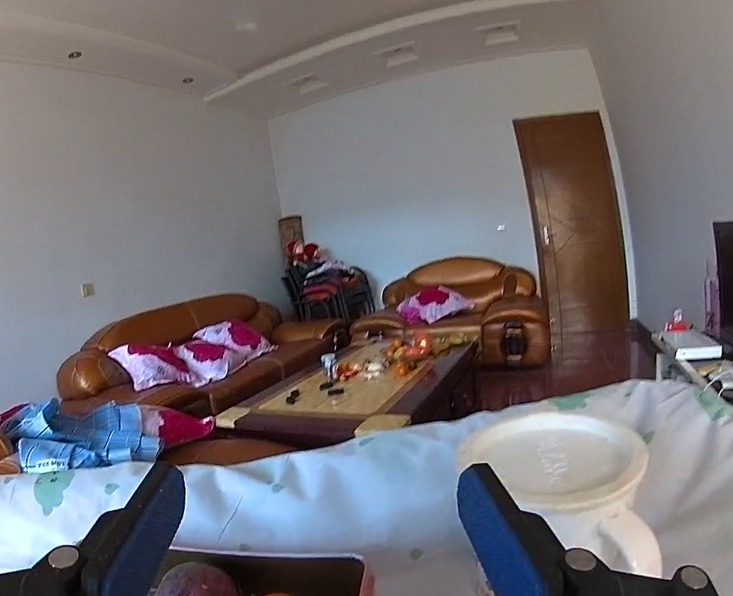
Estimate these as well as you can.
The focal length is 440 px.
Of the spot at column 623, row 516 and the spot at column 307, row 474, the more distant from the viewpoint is the spot at column 307, row 474.
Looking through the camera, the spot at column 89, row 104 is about 2.61 meters away.
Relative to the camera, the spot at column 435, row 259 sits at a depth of 4.24 meters.
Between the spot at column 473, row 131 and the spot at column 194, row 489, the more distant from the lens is the spot at column 473, row 131.
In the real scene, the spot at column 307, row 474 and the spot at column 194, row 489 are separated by 0.09 meters, point to point.
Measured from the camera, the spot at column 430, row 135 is 4.15 meters away.
